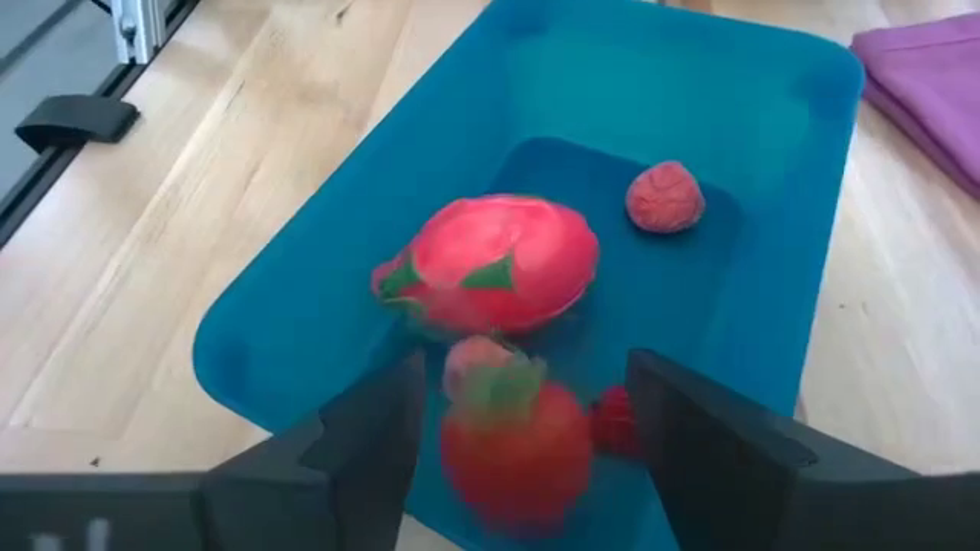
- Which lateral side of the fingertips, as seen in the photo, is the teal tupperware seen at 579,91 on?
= right
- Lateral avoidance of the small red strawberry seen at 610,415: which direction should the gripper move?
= left
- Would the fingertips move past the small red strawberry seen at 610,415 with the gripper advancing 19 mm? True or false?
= false
